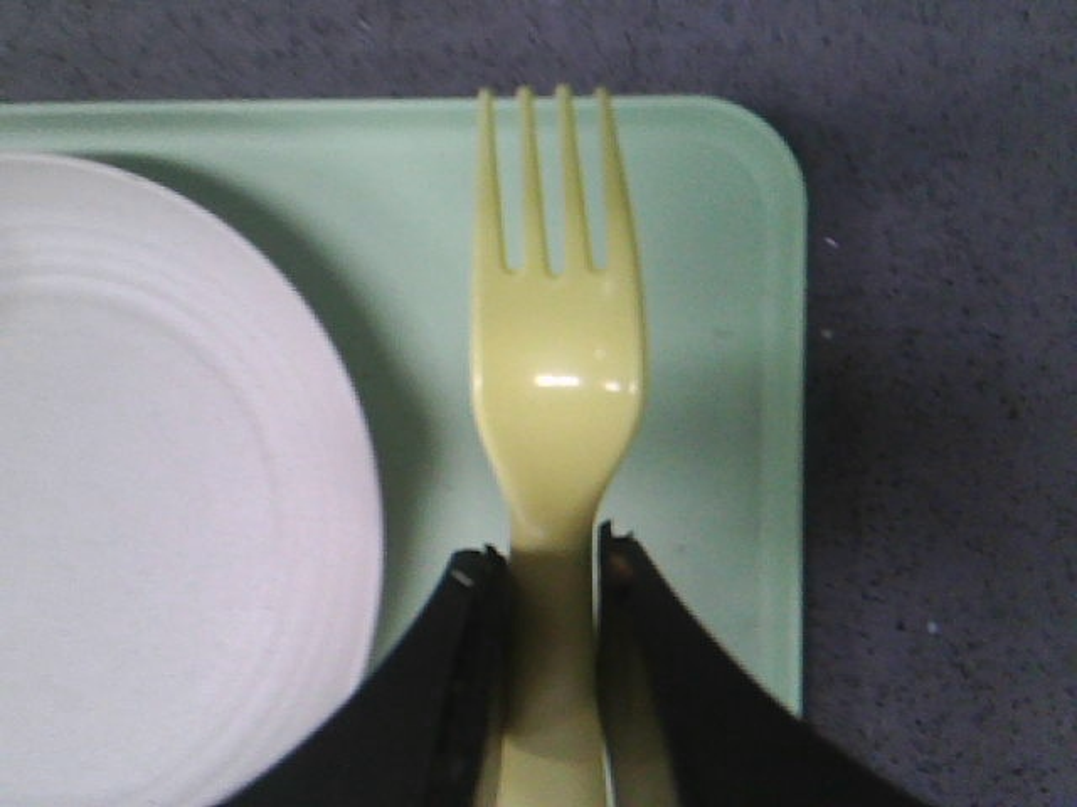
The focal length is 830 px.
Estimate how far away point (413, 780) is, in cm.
6.4
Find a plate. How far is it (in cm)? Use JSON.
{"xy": [192, 500], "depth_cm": 24.7}
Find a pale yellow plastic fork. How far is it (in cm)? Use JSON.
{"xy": [559, 362], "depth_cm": 11.3}
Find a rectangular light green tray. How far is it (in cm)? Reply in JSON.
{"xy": [349, 192], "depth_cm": 24.8}
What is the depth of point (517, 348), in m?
0.114
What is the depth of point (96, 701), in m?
0.246
